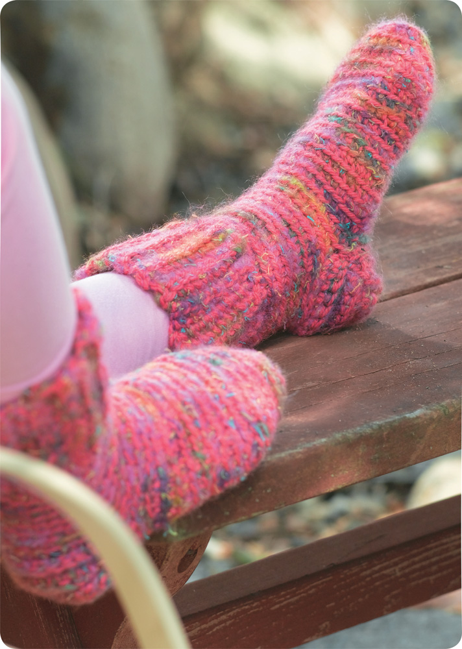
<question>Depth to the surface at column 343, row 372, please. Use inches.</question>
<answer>Depth: 27.6 in.</answer>
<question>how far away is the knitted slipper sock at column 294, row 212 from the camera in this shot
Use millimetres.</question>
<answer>755 mm from the camera.</answer>
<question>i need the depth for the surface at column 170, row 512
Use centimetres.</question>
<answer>Looks like 58.0 cm.</answer>
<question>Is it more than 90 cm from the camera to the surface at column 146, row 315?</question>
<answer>no</answer>
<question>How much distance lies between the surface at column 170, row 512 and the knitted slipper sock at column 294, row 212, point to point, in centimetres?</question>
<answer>Just about 25.5 cm.</answer>
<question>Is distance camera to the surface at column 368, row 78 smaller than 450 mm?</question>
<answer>no</answer>
